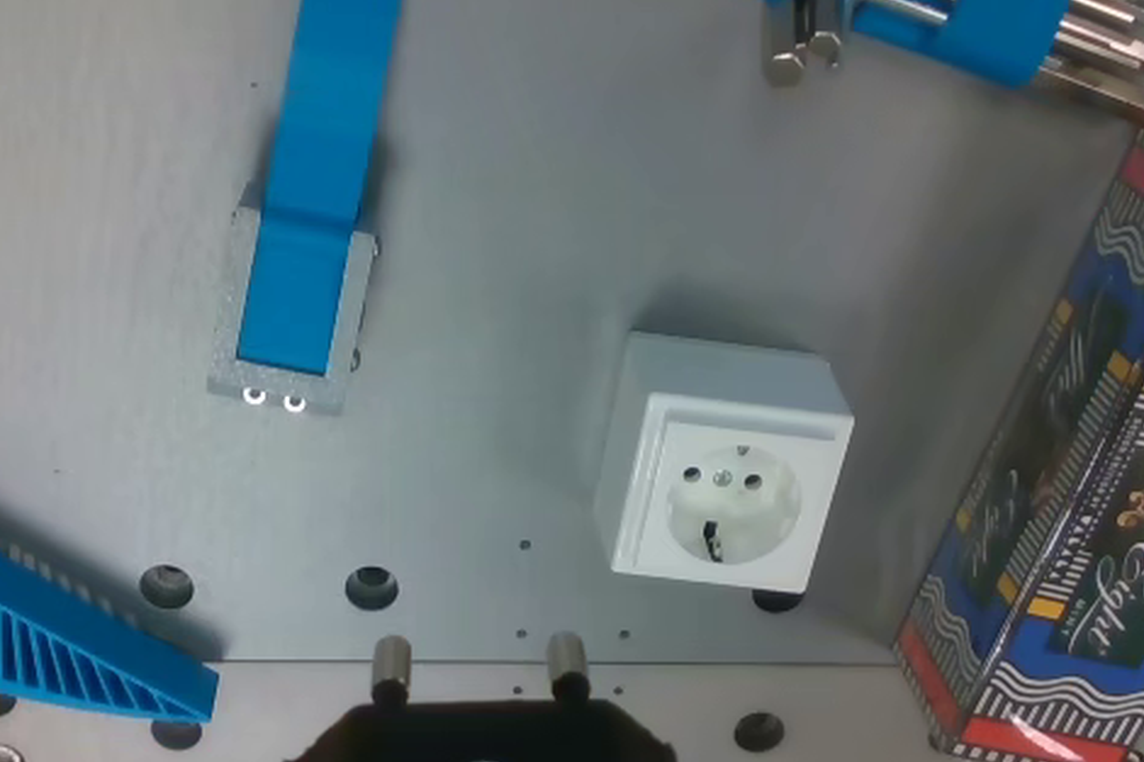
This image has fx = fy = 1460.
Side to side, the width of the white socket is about 69 mm.
